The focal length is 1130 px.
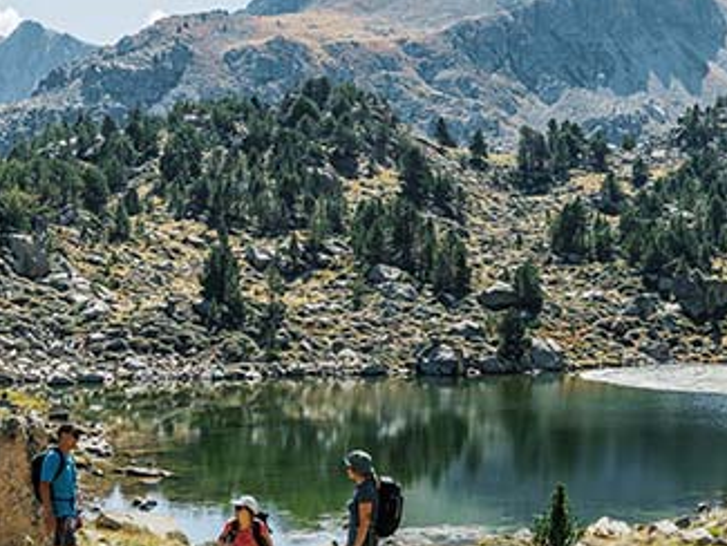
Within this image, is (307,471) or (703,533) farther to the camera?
(307,471)

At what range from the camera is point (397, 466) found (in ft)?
254

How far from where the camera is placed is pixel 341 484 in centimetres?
7052

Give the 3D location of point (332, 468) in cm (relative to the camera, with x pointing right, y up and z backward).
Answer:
(-210, -1317, -7585)

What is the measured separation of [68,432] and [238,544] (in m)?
4.12

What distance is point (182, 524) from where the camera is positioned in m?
57.9

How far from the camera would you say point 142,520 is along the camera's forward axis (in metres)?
54.3

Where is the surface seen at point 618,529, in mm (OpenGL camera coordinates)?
(11786, -11846, -51931)

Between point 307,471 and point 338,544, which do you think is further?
point 307,471

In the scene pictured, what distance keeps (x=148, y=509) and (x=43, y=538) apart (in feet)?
119

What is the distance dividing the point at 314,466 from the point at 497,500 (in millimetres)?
14851

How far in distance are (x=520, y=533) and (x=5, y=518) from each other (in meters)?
35.0

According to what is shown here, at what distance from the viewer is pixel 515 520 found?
61219 millimetres

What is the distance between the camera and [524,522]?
6065 centimetres

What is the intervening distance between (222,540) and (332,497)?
45.8 m

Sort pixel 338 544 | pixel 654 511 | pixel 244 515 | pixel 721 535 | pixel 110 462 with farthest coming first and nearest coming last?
pixel 110 462
pixel 654 511
pixel 338 544
pixel 721 535
pixel 244 515

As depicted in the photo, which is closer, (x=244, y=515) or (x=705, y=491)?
(x=244, y=515)

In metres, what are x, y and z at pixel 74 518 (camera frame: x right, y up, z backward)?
(-5.01, -4.26, -19.68)

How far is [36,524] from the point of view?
25.9 metres

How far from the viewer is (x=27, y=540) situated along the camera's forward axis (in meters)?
24.2

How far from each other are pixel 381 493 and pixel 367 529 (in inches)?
23.1

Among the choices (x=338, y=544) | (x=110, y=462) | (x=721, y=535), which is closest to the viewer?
(x=721, y=535)

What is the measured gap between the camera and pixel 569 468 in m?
76.2
